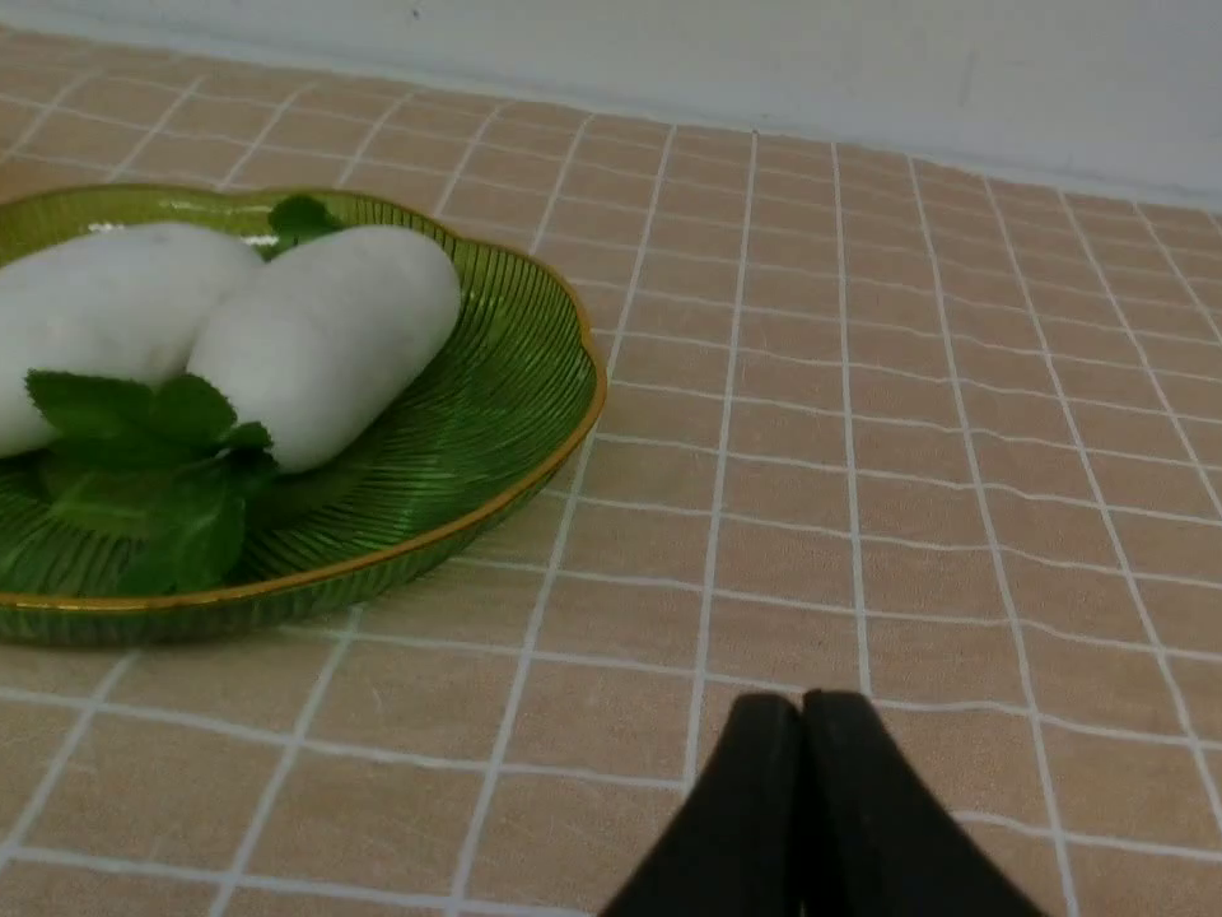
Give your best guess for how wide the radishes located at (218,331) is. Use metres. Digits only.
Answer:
0.062
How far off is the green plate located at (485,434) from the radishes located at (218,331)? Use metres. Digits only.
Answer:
0.088
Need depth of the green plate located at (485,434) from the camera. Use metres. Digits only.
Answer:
0.398
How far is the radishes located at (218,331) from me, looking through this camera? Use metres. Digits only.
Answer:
0.357
